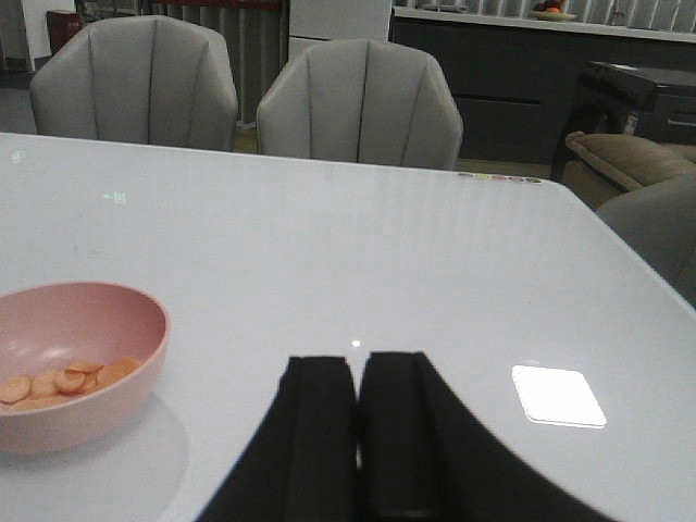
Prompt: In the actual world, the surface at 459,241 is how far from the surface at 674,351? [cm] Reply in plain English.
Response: The vector from the surface at 459,241 to the surface at 674,351 has a length of 24.8 cm.

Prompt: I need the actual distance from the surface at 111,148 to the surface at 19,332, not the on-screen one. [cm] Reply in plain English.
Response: The straight-line distance between the surface at 111,148 and the surface at 19,332 is 57.0 cm.

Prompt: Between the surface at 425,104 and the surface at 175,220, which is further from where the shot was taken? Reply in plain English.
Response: Depth comparison of the surface at 175,220 and the surface at 425,104: the farther is the surface at 425,104.

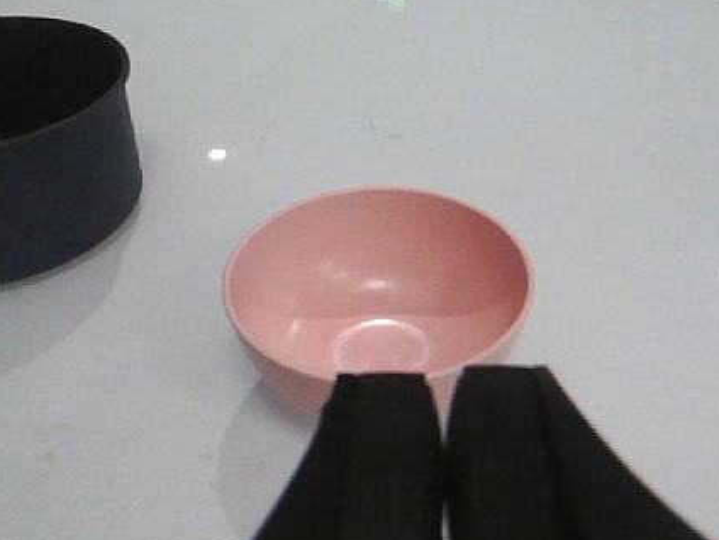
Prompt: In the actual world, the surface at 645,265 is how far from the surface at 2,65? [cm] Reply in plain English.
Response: The vector from the surface at 645,265 to the surface at 2,65 has a length of 40.9 cm.

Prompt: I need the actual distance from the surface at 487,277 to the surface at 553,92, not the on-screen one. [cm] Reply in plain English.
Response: The straight-line distance between the surface at 487,277 and the surface at 553,92 is 28.8 cm.

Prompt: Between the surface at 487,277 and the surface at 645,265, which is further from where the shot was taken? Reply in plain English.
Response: Depth comparison of the surface at 645,265 and the surface at 487,277: the farther is the surface at 645,265.

